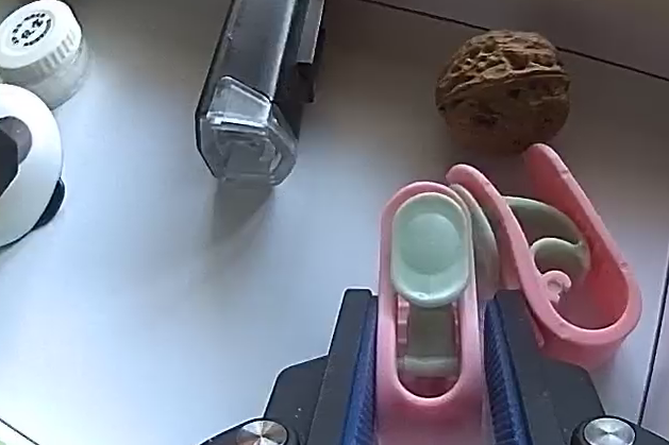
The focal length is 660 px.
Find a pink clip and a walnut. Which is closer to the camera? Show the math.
Pink clip: pixel (439, 414), depth: about 10.2 cm
Walnut: pixel (504, 83), depth: about 13.7 cm
Comparison: 10.2 < 13.7
Closer: pink clip
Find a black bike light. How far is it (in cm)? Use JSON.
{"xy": [256, 92], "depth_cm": 13.2}
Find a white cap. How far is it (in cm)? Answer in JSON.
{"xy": [37, 50], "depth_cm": 15.0}
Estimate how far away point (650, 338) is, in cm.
12.8
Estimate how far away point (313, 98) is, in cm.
16.4
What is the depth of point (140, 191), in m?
0.147
